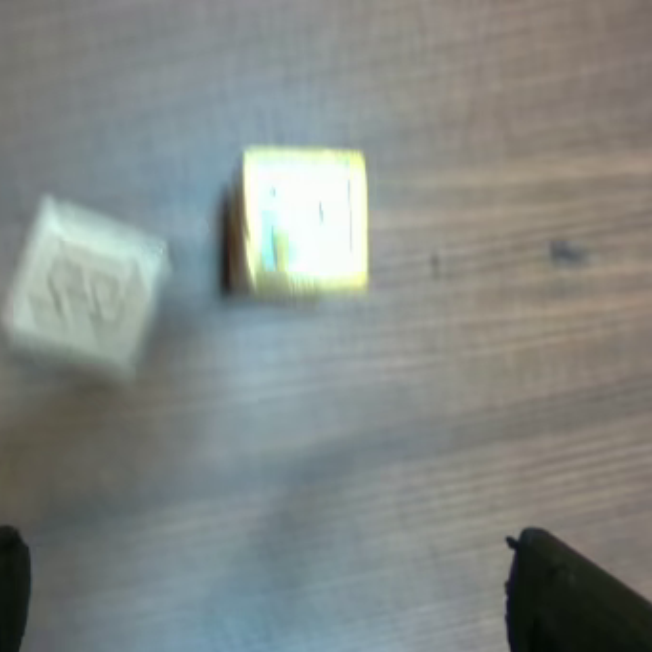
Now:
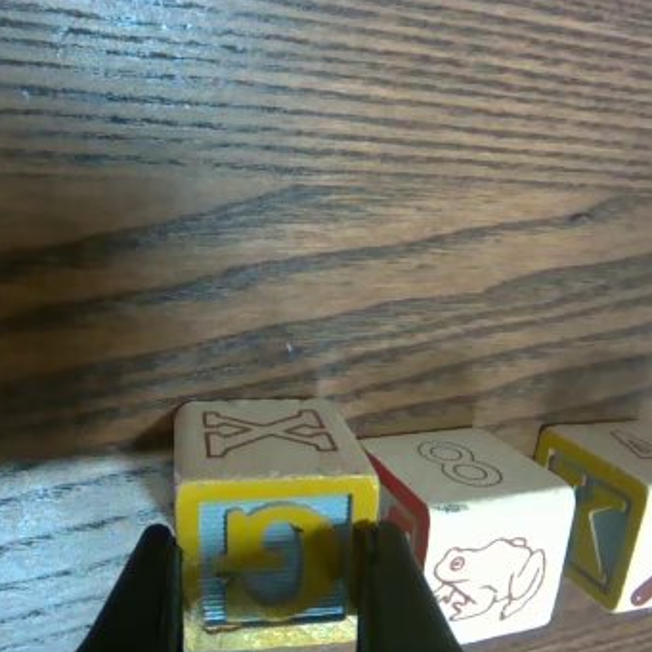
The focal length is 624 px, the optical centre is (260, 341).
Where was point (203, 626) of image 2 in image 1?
on the gripper
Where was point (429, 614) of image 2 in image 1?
on the gripper
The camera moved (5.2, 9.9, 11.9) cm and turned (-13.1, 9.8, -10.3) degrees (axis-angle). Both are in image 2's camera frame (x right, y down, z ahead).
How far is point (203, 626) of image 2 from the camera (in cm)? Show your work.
In image 1: it moves with the camera, so can't triangulate
Estimated depth ≈ 6.5 cm
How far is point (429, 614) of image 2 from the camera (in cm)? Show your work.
In image 1: it moves with the camera, so can't triangulate
Estimated depth ≈ 6.9 cm
